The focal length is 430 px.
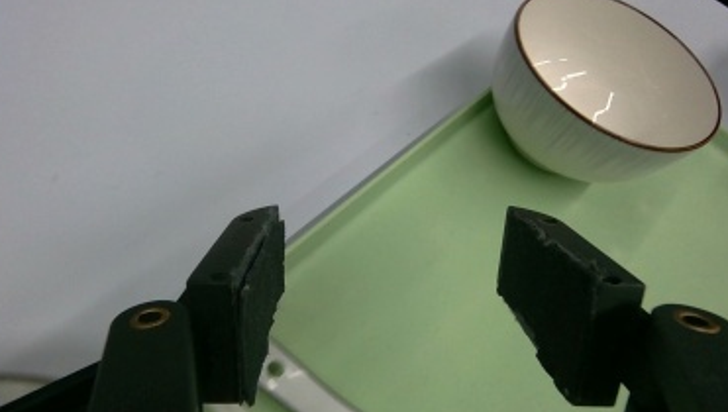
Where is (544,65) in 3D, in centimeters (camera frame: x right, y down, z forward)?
(10.9, -8.5, 26.0)

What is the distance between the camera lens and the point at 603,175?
22.0 cm

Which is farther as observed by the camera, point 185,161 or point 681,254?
point 681,254

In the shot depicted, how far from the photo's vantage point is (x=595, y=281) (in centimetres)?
7.1

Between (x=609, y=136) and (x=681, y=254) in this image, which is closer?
(x=609, y=136)

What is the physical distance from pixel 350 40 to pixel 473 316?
0.191 metres

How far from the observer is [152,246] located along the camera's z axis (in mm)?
190

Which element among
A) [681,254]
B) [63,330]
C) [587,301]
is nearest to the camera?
[587,301]

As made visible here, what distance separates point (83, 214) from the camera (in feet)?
0.622

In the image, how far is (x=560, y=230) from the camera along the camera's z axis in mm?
89

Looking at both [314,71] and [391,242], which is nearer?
[391,242]

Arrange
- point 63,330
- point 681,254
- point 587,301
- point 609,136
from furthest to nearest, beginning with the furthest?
point 681,254, point 609,136, point 63,330, point 587,301

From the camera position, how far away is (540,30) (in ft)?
0.829

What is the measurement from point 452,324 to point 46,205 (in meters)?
0.195

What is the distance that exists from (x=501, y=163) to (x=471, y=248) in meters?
0.064

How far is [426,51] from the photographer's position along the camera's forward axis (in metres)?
0.297

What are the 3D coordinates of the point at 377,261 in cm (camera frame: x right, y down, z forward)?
(0.7, 2.8, 21.0)

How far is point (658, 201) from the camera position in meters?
0.274

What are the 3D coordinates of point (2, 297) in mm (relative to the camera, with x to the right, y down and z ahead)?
(-146, 37, 167)

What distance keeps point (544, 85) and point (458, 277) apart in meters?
0.100

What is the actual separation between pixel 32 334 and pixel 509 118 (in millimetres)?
240

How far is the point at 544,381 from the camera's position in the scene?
0.656ft
